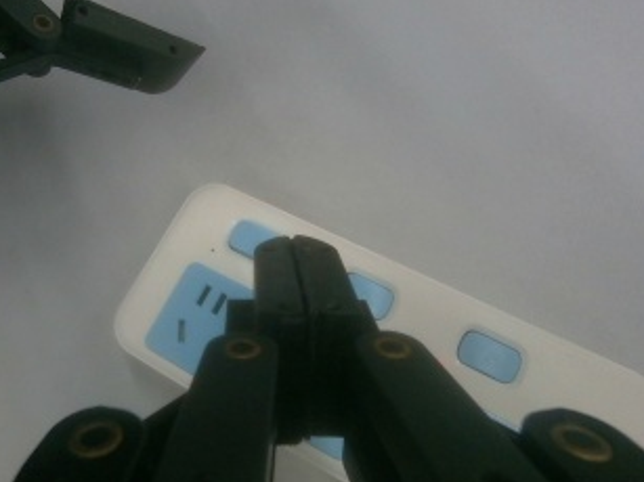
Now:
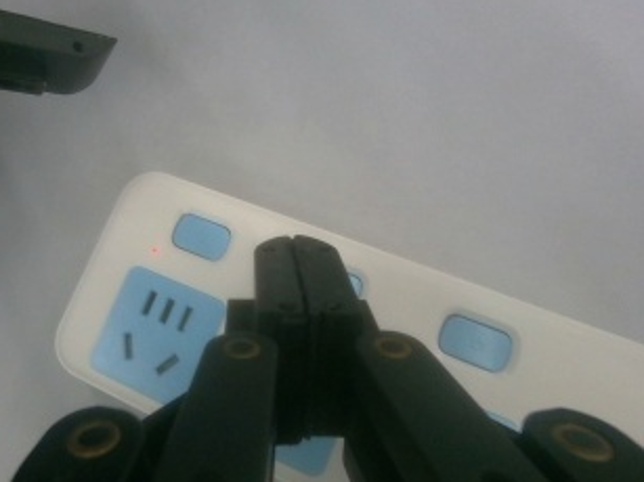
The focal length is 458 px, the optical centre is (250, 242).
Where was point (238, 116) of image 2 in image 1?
[287, 146]
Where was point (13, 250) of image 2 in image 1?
[72, 242]
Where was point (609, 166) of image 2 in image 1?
[611, 222]
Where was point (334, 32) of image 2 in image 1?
[377, 84]
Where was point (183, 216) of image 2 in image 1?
[239, 223]
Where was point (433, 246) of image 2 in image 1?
[452, 275]
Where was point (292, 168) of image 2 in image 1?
[332, 196]
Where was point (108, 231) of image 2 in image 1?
[171, 230]
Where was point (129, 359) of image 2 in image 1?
[181, 342]
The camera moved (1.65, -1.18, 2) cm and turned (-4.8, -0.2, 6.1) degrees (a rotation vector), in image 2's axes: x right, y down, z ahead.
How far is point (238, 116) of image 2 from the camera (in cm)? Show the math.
In image 1: (287, 146)
Lens distortion: small
Corrected for the turn = (287, 146) rotated by (4.8, 0.2, -6.1) degrees = (277, 102)
Parallax in x = 277 - 238 = 39 px
Pixels from centre = 277 - 250 = 27 px
Depth = (focal length * move right - pixels from centre * move ahead) / parallax = (458 * 1.65 - 27 * 2) / 39 = (755.7 - 54) / 39 = 701.7 / 39 = 18.0 cm
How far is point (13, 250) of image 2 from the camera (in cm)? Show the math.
In image 1: (72, 242)
Lens distortion: small
Corrected for the turn = (72, 242) rotated by (4.8, 0.2, -6.1) degrees = (72, 223)
Parallax in x = 72 - 13 = 59 px
Pixels from centre = 72 - 250 = -178 px
Depth = (focal length * move right - pixels from centre * move ahead) / parallax = (458 * 1.65 - (-178) * 2) / 59 = (755.7 - (-356)) / 59 = 1111.7 / 59 = 18.8 cm
